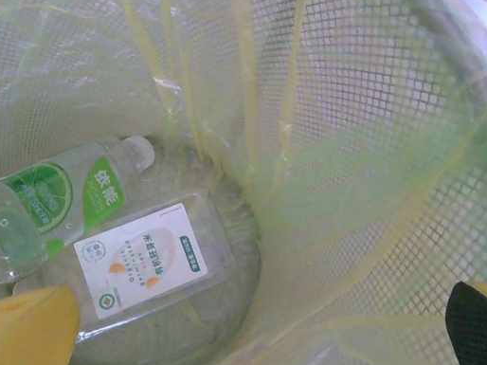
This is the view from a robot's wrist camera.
> A robot computes the horizontal offset from the lime-labelled bottle at (45,201) to the white-labelled bottle at (143,258) in image pixels, with x increasing rightward. Is that offset negative or positive?
positive
> Laying a cloth over one half of the frame, left or right, which half leaves the lime-labelled bottle at (45,201) uncovered?
right
> Which of the white-labelled bottle at (143,258) or the lime-labelled bottle at (45,201) leaves more empty space between itself and the bottom of the image?
the lime-labelled bottle
> If this photo were rotated 180 degrees, which would then sit nearer the bottom edge, the lime-labelled bottle at (45,201) or the white-labelled bottle at (143,258)?
the lime-labelled bottle
